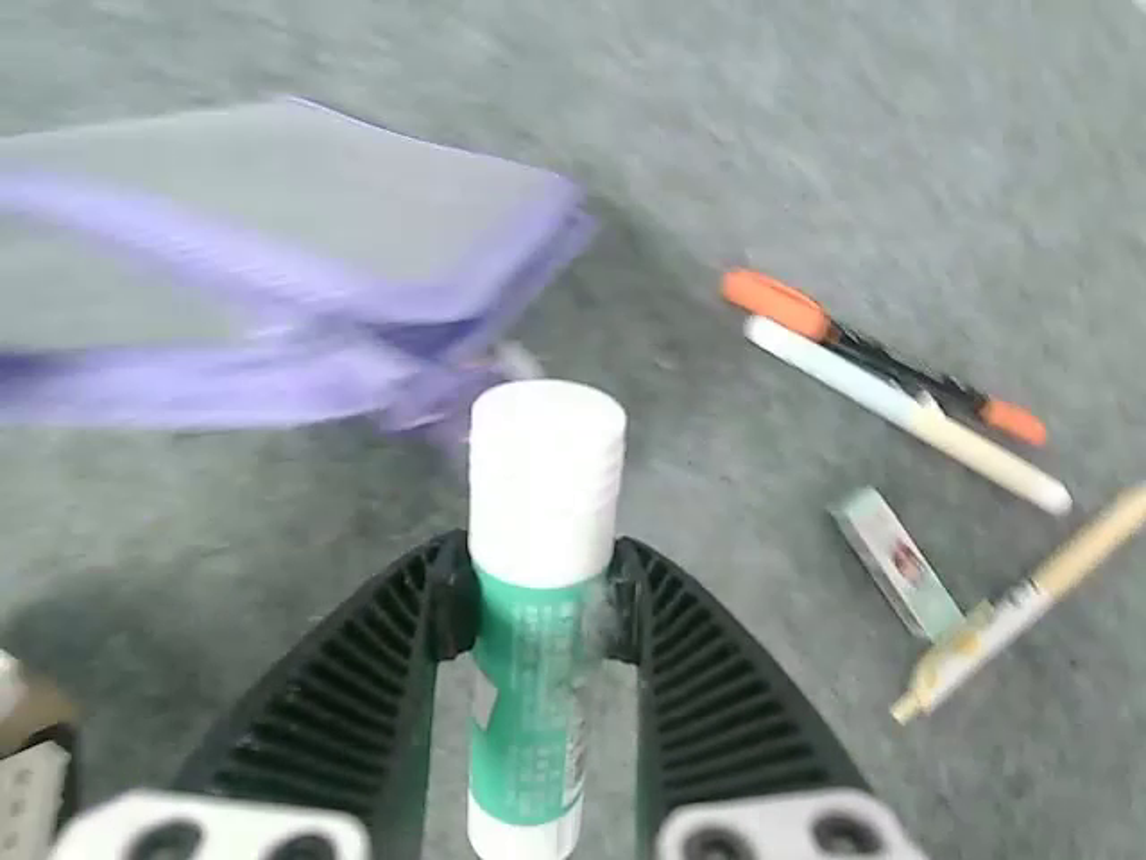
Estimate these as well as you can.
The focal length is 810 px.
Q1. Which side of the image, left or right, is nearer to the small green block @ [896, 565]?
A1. right

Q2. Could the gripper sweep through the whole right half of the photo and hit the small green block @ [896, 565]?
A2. yes

